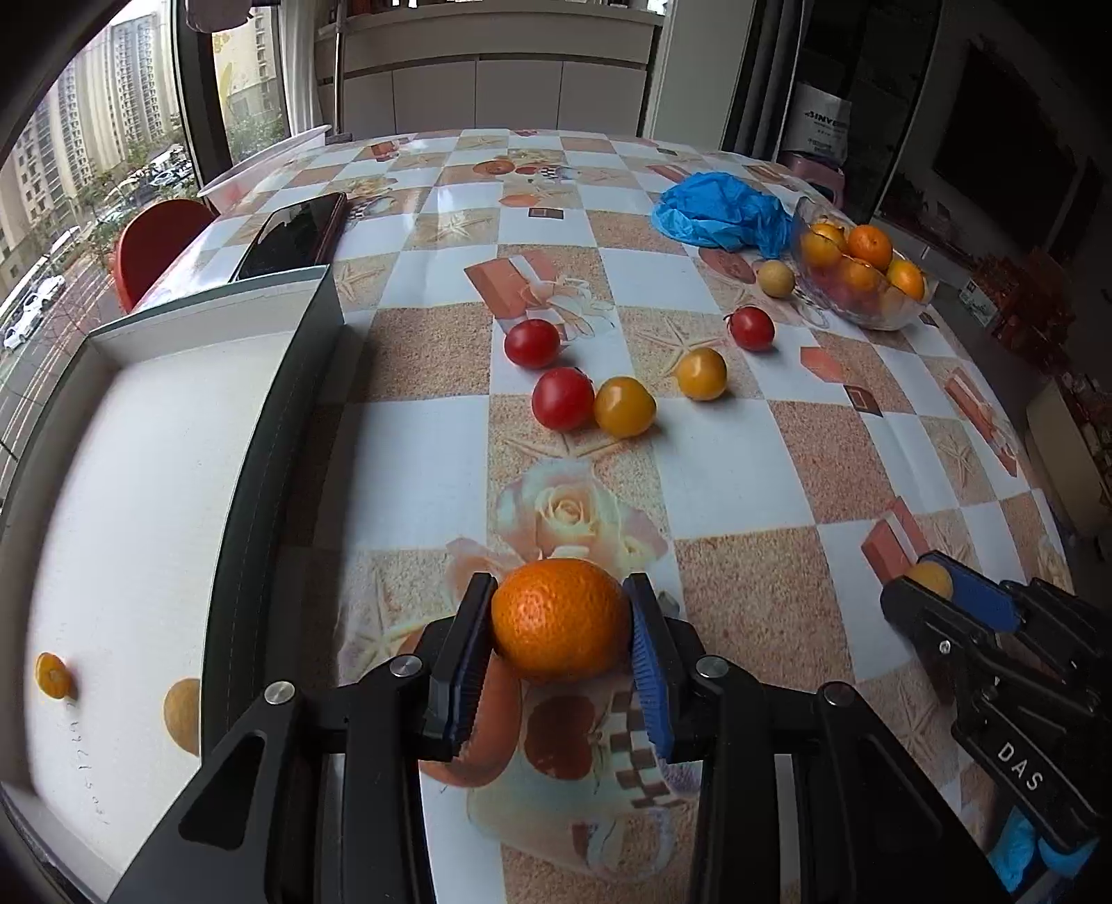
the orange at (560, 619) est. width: 33 millimetres
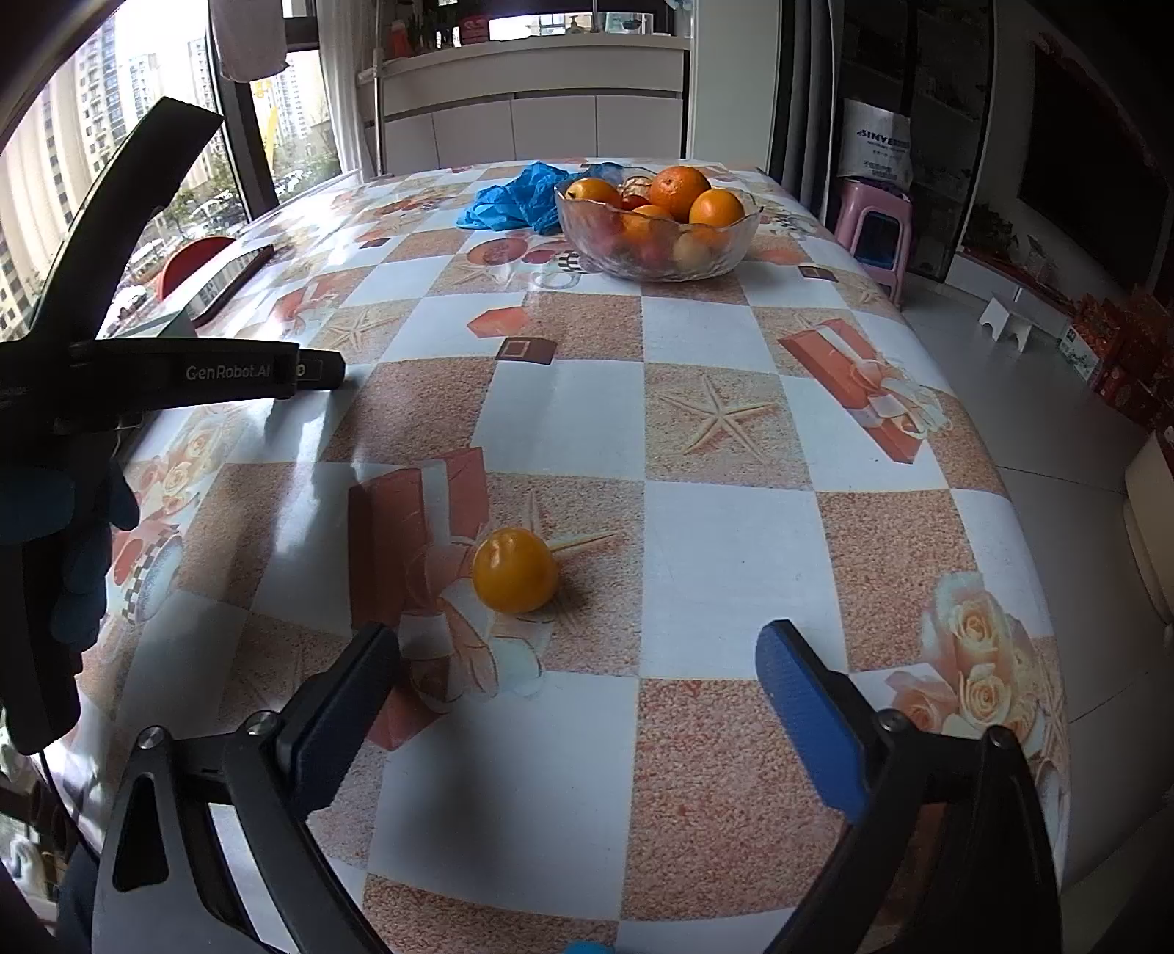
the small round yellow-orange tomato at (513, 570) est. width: 24 millimetres
